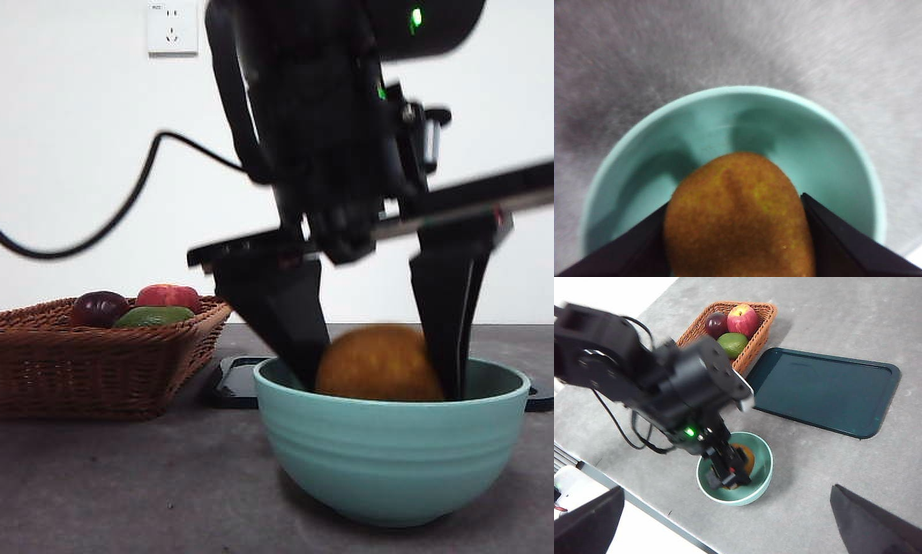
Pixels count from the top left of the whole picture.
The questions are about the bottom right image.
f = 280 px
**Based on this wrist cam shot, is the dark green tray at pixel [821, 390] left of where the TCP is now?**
no

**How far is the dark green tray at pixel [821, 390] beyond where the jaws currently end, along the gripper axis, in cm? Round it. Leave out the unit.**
40

